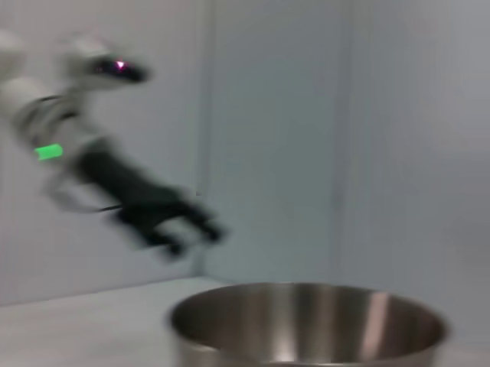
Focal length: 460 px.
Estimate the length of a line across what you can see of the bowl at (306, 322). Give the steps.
Physical size ≈ 21.2 cm
Opposite edges: (171, 324), (445, 324)
Size in pixels = 445 - 171 = 274 px
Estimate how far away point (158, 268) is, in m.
0.941
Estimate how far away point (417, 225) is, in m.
0.606
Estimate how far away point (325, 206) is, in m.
0.729
